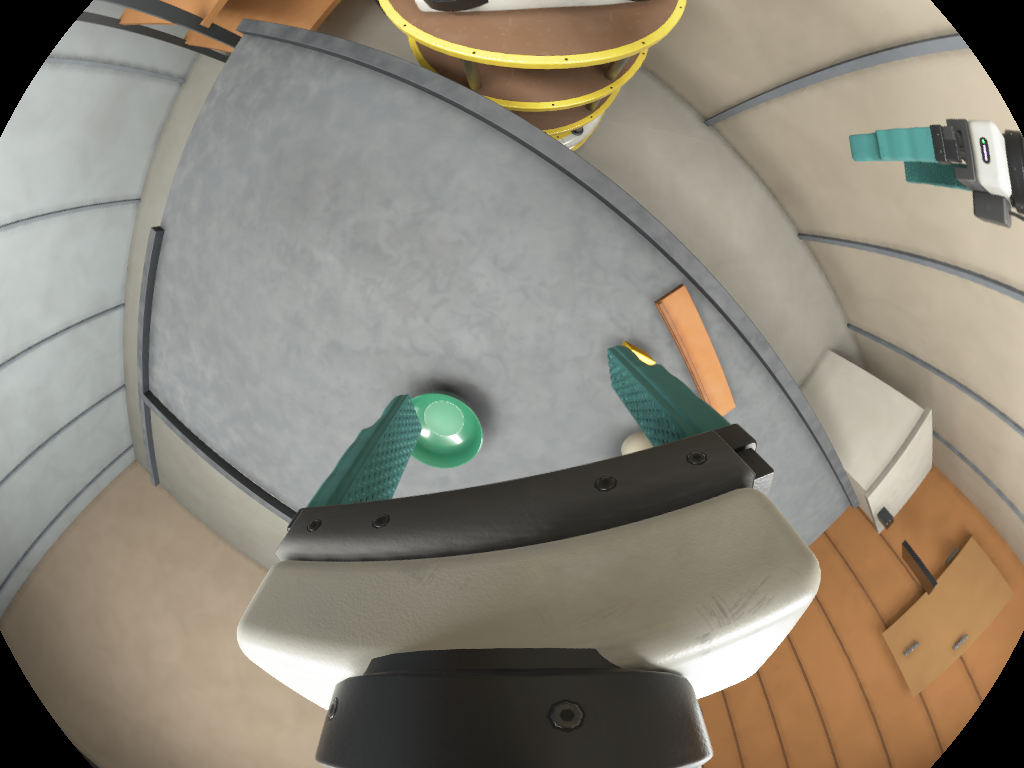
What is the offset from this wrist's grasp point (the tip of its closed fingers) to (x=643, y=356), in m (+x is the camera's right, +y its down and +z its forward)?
(0.205, -0.047, 0.320)

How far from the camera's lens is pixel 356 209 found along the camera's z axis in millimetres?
459

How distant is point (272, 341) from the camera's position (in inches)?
21.74

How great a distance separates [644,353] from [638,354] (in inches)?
1.19

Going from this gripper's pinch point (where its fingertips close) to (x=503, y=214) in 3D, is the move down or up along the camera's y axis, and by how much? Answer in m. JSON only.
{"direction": "up", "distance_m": 0.256}

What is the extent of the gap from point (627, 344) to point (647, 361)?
43 mm

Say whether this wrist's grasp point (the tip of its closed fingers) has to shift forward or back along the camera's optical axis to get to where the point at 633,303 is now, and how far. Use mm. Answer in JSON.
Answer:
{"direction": "forward", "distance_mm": 333}

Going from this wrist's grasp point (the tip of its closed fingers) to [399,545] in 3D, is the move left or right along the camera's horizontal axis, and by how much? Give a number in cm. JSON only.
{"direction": "left", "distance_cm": 2.2}

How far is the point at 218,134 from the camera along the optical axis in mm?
366

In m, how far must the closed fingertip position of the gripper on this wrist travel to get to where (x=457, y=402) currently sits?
0.411

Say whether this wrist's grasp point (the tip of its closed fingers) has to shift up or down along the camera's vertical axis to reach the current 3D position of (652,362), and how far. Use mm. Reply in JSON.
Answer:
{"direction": "up", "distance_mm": 38}

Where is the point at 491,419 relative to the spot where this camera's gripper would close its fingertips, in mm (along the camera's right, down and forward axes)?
(-36, 60, 426)

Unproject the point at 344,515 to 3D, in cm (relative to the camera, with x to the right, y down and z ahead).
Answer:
(-4.2, 3.3, 7.4)

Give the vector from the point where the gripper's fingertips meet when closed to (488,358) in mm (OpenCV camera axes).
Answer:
(-38, -46, 377)

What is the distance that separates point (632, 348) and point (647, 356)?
0.103 ft

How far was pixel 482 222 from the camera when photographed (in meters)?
0.472

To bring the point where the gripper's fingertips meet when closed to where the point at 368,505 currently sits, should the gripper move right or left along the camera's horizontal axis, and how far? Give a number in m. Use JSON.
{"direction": "left", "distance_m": 0.035}

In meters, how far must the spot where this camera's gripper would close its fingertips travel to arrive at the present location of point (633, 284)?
0.408

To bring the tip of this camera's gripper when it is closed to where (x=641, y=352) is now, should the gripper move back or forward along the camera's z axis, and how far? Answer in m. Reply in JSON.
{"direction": "forward", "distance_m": 0.333}

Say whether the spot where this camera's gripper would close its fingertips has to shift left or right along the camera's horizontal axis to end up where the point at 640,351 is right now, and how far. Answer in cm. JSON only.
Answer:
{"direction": "right", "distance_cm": 20.8}
